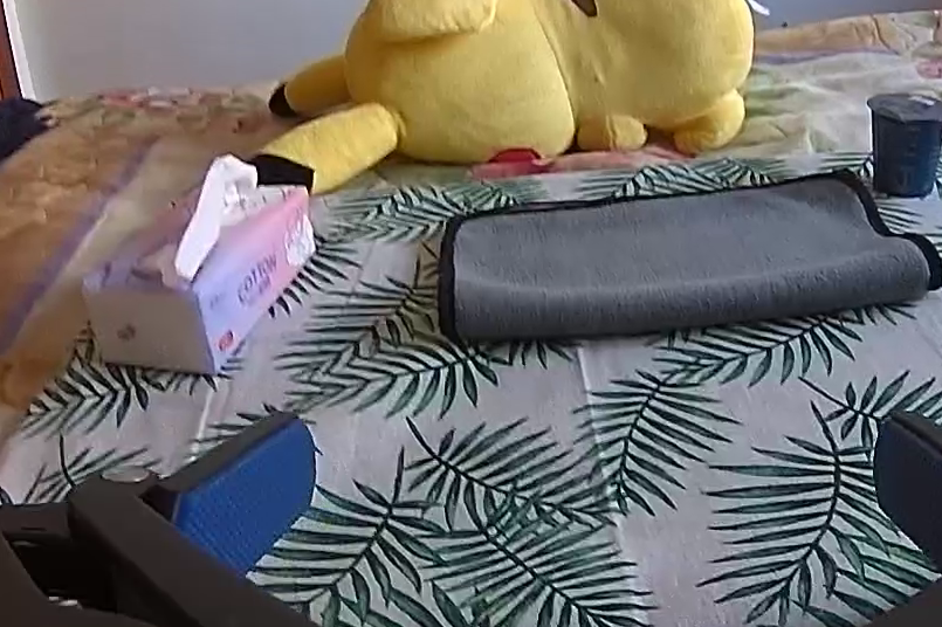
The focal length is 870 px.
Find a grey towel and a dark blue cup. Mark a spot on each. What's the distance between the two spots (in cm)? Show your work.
Grey towel: pixel (681, 269), depth ≈ 51.7 cm
Dark blue cup: pixel (909, 146), depth ≈ 61.0 cm
Difference in the image plane ≈ 19.6 cm
Depth difference = 61.0 − 51.7 = 9.3 cm
Distance = √(difference in the image plane² + depth difference²) = √(19.6² + 9.3²) = 21.7 cm
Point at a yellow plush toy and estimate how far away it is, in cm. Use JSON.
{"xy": [558, 70], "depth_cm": 76.6}
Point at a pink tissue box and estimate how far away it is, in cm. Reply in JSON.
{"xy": [201, 281], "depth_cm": 43.1}
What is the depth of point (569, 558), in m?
0.318
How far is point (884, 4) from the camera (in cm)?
180.0
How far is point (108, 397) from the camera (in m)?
0.420
